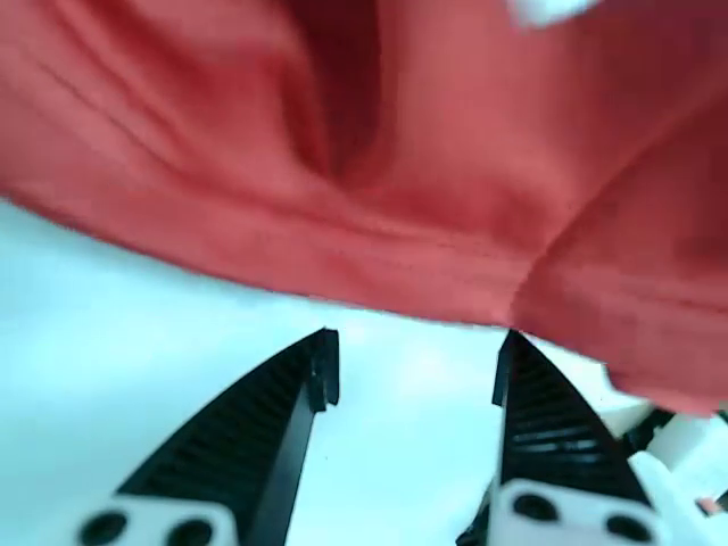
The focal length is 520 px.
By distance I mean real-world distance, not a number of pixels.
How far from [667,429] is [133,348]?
0.21 metres

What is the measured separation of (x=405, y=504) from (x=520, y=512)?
0.14m

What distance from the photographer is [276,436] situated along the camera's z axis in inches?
3.74

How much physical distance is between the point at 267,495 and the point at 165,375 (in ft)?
0.18

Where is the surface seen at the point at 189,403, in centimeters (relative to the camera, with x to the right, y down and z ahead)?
(-4.3, 3.6, 13.6)

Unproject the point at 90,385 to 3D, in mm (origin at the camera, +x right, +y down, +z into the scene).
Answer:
(-62, 28, 124)

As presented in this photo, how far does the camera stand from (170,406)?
13.5 centimetres

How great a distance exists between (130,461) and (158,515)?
8.0cm

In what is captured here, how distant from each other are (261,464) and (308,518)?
0.387 feet

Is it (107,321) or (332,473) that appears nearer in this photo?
(107,321)

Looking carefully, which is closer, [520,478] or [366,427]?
[520,478]

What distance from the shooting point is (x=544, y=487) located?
0.256 ft

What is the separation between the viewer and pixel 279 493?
0.301ft

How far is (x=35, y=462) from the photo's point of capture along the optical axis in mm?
133

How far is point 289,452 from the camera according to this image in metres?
0.10

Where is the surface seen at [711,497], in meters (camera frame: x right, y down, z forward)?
(0.163, 0.105, 0.233)

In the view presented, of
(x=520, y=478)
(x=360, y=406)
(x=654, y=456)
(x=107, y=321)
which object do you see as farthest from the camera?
(x=654, y=456)

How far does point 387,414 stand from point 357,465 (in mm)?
27

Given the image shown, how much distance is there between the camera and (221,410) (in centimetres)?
10.1

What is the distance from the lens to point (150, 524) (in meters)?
0.07

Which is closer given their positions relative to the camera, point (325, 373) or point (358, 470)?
point (325, 373)

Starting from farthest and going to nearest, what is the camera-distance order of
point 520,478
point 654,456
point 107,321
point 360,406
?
point 654,456 > point 360,406 > point 107,321 > point 520,478

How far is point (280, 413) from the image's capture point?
0.332 ft
